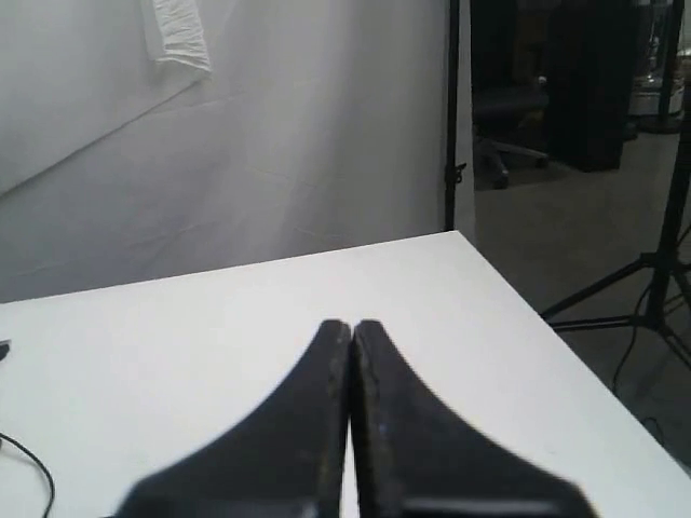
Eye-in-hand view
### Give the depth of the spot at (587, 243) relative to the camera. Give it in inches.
89 inches.

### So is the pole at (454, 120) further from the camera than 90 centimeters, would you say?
Yes.

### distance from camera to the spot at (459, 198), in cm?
124 centimeters.

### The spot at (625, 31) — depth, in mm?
2724 millimeters.

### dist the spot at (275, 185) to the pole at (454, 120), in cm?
40 centimeters.

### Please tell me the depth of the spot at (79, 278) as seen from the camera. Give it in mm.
1098 millimeters.

